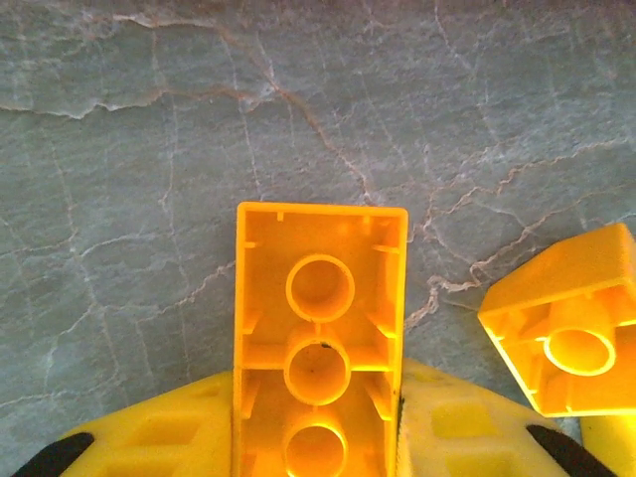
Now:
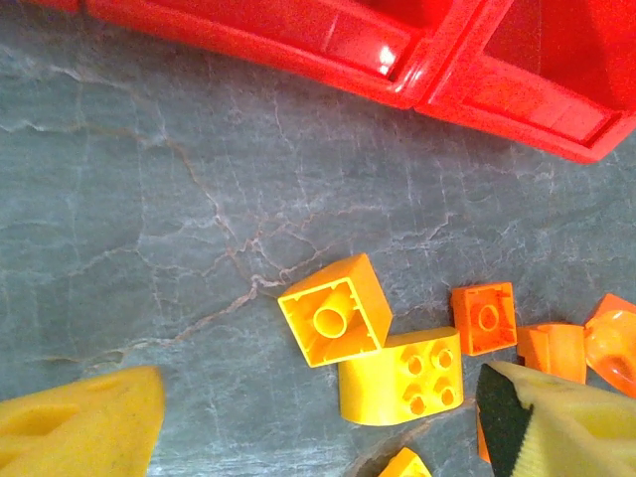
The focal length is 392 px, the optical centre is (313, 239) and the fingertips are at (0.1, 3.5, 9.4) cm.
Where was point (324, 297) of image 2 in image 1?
[562, 308]
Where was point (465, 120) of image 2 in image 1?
out of view
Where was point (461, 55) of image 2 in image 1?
out of view
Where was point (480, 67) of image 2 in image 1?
out of view
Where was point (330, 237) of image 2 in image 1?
[545, 201]
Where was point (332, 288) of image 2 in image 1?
[586, 297]
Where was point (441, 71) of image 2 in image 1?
out of view
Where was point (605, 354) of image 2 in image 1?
out of view
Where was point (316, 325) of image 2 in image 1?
[550, 355]
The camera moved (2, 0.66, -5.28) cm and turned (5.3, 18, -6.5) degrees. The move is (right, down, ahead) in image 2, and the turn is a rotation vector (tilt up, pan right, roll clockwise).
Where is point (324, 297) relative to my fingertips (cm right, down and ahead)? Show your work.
Same point in image 1: (562, 308)
Lens distortion: small
Corrected for the turn = (562, 308) rotated by (-5.3, -18, 6.5) degrees = (407, 353)
Parallax in x = 407 - 324 = 83 px
Pixels from centre = 407 - 313 = 94 px
Depth = (focal length × move right - pixels from centre × move ahead) / parallax = (392 × 2 - 94 × (-5.28)) / 83 = (784 - (-496.32)) / 83 = 1280.32 / 83 = 15.4 cm
Right of the camera = (x - centre x) × depth / focal length = (324 - 313) × 15.4 / 392 = 0.4 cm
Down from the camera = (y - centre y) × depth / focal length = (297 - 239) × 15.4 / 392 = 2.3 cm
Offset = (right, down, depth) - fingertips = (0.4, 2.3, 15.4) - (0.1, 3.5, 9.4) = (0.3, -1.2, 6.0) cm
Is that point where the fingertips would close? no
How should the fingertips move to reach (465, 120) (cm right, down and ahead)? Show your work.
Same point in image 1: out of view, so can't triangulate
Depth by eye ≈ 17.0 cm
Right of the camera = (x - centre x) × depth / focal length = (465 - 313) × 17.0 / 392 = 6.6 cm
Down from the camera = (y - centre y) × depth / focal length = (120 - 239) × 17.0 / 392 = -5.2 cm
Offset = (right, down, depth) - fingertips = (6.6, -5.2, 17.0) - (0.1, 3.5, 9.4) = (6.5, -8.7, 7.6) cm
Is that point where the fingertips would close? no
